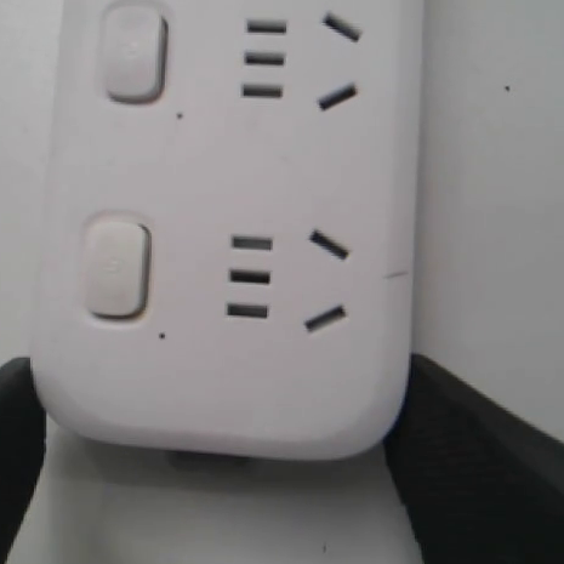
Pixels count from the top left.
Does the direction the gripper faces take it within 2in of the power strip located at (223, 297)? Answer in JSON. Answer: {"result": true}
